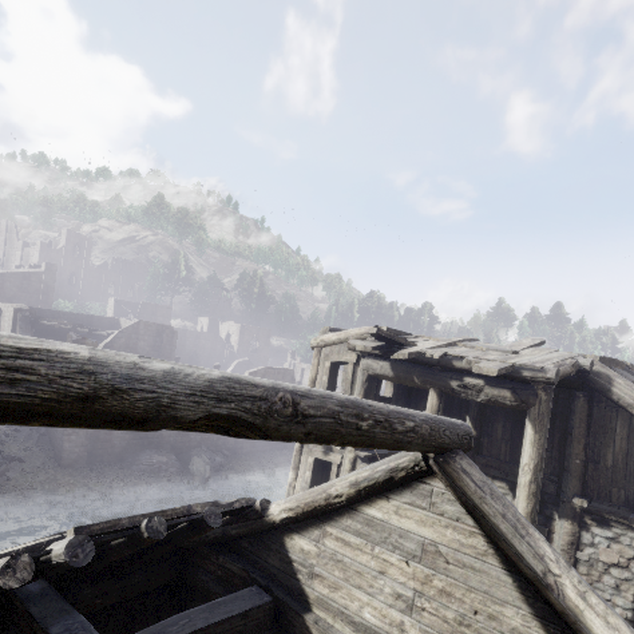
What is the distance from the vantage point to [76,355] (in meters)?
2.24

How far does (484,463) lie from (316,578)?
260 inches

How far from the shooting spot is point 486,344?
1082 centimetres

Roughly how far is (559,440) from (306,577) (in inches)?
273

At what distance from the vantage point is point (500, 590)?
158 inches

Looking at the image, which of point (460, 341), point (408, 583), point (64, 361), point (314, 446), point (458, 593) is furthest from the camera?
point (314, 446)

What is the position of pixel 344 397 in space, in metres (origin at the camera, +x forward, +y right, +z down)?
(3.58, 0.24, 0.71)

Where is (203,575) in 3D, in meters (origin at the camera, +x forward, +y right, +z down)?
(6.72, -1.84, 4.28)

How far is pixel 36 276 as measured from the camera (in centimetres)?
5383

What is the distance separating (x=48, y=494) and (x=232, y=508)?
20.4 meters

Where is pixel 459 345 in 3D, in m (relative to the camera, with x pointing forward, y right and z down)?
(10.37, 3.55, 0.78)

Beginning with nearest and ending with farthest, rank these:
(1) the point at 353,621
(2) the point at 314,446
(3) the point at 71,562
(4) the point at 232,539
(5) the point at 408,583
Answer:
(3) the point at 71,562, (5) the point at 408,583, (1) the point at 353,621, (4) the point at 232,539, (2) the point at 314,446

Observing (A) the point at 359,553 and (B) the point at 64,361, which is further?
(A) the point at 359,553

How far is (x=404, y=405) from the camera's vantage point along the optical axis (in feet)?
40.2

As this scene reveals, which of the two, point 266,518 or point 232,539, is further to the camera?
point 232,539

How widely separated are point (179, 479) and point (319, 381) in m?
17.7

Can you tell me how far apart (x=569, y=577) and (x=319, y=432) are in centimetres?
282

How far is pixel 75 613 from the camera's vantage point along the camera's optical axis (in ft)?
15.9

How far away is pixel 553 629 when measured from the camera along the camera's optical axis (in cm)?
364

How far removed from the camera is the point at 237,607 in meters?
5.17

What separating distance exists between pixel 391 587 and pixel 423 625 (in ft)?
1.69

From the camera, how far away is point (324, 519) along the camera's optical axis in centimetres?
563

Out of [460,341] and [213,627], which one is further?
[460,341]
